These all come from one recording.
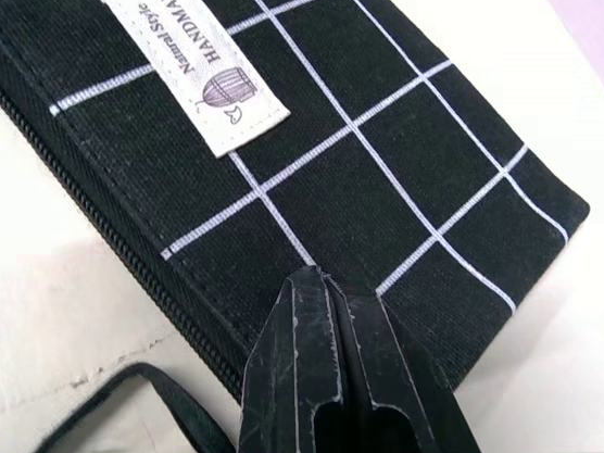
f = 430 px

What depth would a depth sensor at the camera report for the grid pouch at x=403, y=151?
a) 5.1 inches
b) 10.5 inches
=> a) 5.1 inches
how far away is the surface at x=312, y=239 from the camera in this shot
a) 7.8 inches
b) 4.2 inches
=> b) 4.2 inches
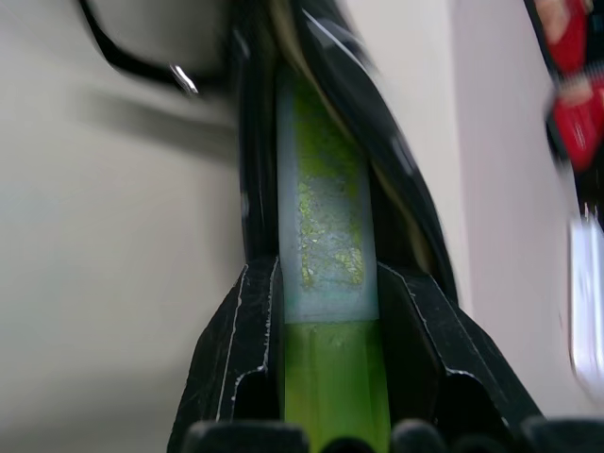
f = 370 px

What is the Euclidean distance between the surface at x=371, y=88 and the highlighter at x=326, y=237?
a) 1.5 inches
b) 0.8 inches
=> a) 1.5 inches
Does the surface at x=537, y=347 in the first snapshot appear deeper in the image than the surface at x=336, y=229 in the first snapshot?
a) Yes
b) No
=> a) Yes
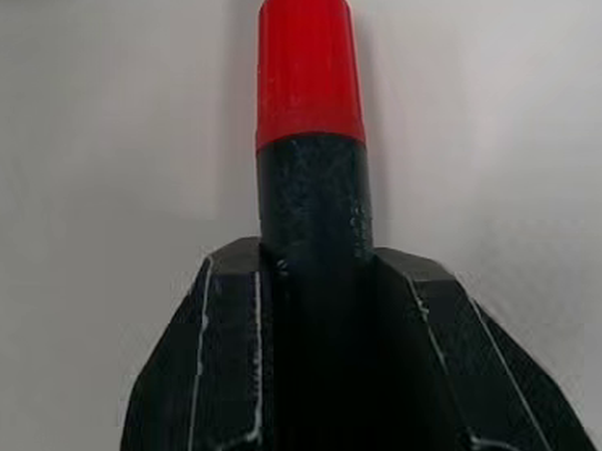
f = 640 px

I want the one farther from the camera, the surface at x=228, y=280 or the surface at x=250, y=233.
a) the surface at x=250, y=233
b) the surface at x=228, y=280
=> a) the surface at x=250, y=233
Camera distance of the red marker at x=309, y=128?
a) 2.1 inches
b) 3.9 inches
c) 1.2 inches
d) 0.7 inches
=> b) 3.9 inches
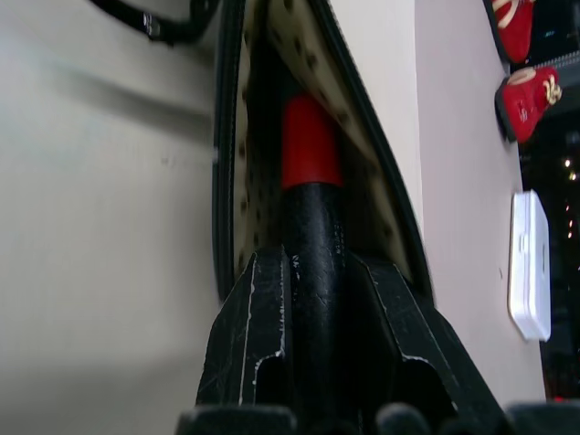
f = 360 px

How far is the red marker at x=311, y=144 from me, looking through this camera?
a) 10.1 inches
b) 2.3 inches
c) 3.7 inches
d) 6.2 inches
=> c) 3.7 inches
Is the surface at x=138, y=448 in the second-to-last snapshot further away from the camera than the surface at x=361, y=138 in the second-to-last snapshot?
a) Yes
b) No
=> b) No
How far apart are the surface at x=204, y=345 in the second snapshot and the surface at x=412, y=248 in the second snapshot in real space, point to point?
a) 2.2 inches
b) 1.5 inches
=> a) 2.2 inches
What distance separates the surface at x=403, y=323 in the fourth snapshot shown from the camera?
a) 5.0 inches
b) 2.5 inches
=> b) 2.5 inches
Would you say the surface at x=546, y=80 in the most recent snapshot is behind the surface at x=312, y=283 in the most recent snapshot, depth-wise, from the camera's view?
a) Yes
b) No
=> a) Yes
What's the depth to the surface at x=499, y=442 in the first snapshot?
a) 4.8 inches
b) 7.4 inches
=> a) 4.8 inches
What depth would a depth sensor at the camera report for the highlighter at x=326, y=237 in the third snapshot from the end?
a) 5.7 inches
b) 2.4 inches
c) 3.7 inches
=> c) 3.7 inches
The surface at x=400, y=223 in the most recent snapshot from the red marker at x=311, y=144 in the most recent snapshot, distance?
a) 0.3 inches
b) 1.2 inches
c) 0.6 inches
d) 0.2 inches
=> b) 1.2 inches
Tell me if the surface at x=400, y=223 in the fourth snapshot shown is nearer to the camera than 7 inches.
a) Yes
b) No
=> a) Yes
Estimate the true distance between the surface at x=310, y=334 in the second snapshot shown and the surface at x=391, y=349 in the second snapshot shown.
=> 0.7 inches.
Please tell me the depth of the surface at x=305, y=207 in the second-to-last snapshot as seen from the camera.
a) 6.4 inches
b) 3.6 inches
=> b) 3.6 inches
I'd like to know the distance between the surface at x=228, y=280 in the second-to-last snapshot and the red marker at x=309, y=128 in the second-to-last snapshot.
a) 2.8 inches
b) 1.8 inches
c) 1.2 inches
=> c) 1.2 inches
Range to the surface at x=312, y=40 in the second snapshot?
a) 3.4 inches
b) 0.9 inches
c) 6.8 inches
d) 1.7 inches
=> a) 3.4 inches
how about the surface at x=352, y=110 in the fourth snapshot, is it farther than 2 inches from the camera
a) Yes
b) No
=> a) Yes
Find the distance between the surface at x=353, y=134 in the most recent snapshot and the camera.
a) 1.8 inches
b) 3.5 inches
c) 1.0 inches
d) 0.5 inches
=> b) 3.5 inches
